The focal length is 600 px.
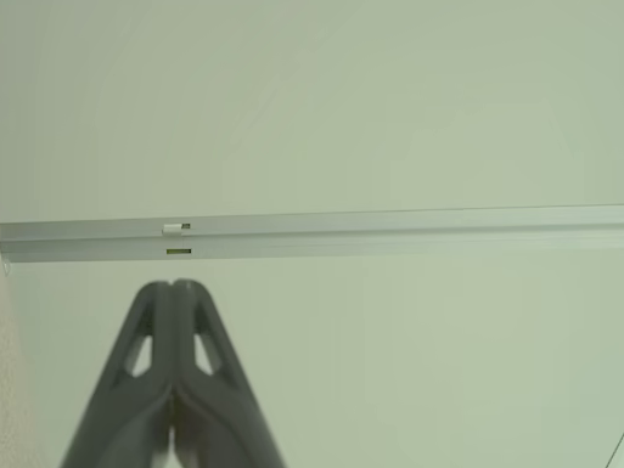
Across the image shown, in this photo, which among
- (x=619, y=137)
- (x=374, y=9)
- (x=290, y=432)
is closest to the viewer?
(x=374, y=9)

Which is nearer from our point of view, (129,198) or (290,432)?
(129,198)

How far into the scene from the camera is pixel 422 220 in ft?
2.46

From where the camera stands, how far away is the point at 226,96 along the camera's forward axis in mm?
637

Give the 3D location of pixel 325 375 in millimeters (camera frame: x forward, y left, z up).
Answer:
(856, -18, -198)

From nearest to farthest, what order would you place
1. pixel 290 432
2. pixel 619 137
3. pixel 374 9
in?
pixel 374 9 < pixel 619 137 < pixel 290 432

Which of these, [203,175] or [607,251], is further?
[607,251]

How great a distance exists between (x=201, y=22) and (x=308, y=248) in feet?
0.97

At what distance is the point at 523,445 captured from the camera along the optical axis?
96.3cm

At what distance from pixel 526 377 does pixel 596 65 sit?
1.399 feet

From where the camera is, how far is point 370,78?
2.121ft

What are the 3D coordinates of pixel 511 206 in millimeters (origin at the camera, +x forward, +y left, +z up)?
(745, -216, 29)

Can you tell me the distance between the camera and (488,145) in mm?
702

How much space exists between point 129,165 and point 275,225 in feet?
0.62

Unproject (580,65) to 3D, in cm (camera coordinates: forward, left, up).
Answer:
(67.0, -25.5, 16.4)

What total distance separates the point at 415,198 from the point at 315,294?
0.17 metres

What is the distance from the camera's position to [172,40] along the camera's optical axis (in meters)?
0.60

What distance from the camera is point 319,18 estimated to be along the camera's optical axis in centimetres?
60.7

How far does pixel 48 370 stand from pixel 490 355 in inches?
24.23

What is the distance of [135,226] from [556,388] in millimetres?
619

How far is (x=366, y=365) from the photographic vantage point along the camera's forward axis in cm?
85.7

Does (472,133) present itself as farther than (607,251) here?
No

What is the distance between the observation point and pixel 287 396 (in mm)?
866
